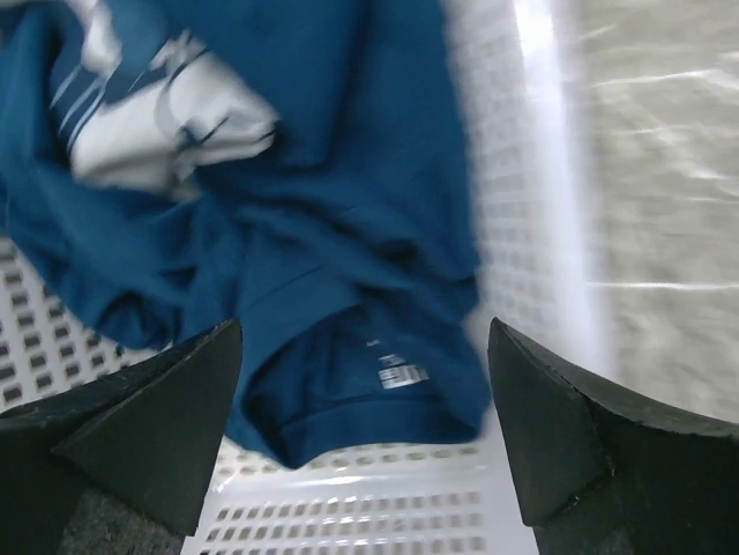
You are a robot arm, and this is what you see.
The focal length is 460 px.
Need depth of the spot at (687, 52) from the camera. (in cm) It's 22.0 centimetres away.
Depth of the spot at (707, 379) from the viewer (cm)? Close to 24.5 centimetres.
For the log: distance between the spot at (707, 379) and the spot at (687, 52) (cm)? 17.0 centimetres
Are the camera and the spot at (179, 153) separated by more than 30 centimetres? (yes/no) no
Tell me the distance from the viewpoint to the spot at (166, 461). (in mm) Looks like 98 millimetres.
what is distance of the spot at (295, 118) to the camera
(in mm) It's roughly 173 millimetres from the lens.
